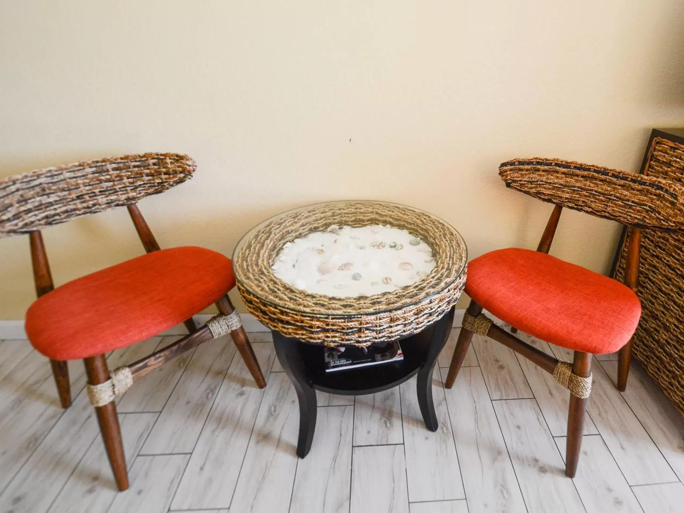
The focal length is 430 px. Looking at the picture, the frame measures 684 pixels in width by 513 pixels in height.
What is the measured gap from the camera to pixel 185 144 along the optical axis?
1.50 meters

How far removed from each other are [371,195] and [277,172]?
0.35m

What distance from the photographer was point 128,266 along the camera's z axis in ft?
4.55

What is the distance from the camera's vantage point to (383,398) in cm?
154

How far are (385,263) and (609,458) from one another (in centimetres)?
92

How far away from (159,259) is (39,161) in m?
0.60

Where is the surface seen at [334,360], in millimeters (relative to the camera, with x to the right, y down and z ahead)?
(-23, 314, 1305)

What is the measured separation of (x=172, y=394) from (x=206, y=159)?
2.83ft

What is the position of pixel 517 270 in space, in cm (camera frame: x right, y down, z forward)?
(54, 4, 135)

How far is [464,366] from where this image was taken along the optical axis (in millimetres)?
1676

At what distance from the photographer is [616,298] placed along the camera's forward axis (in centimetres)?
121

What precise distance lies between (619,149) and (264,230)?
1255 millimetres

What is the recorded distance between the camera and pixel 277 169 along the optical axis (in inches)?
60.9

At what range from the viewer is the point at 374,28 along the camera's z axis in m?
1.35

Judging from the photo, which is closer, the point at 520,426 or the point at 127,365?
the point at 127,365

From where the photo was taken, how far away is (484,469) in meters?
1.30

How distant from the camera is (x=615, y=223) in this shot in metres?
1.67

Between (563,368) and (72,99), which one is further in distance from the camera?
(72,99)

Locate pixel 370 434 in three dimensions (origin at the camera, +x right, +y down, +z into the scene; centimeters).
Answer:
(9, 58, 141)

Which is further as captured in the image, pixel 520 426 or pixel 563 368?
pixel 520 426

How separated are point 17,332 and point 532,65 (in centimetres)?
227
